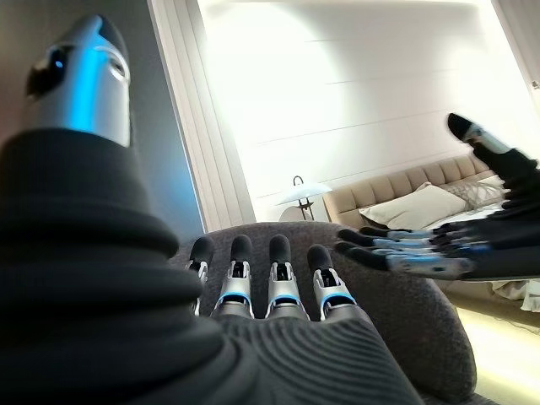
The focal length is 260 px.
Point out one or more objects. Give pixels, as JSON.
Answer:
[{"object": "beige sofa", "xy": [396, 184]}, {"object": "floor lamp", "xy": [303, 197]}]

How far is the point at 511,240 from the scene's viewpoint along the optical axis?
0.164m

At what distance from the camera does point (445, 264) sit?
0.179 meters

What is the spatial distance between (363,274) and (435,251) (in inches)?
20.14

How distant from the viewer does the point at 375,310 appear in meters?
0.606

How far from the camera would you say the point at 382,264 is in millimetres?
206

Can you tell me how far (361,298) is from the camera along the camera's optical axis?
637mm

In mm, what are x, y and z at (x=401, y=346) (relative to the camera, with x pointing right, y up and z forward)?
(310, -332, 554)

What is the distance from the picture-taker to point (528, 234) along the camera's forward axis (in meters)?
0.163

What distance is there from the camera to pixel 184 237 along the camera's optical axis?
3.252 feet

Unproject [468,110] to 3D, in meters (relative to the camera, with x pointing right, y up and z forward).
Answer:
(1.919, 0.668, 2.372)

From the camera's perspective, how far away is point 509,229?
0.175 metres
